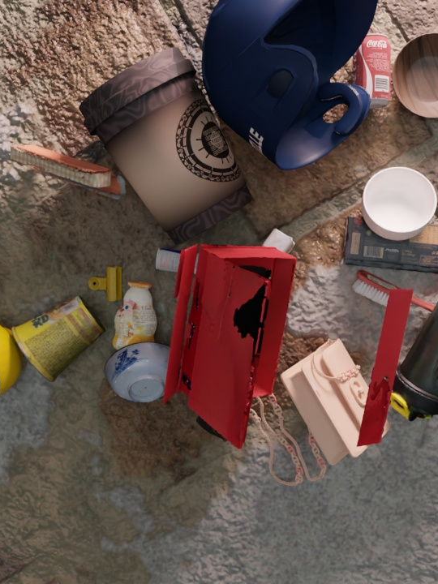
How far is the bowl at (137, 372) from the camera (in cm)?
108.3
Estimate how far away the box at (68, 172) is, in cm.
104.3
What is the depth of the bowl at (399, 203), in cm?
107.0
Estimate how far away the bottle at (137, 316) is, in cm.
109.8
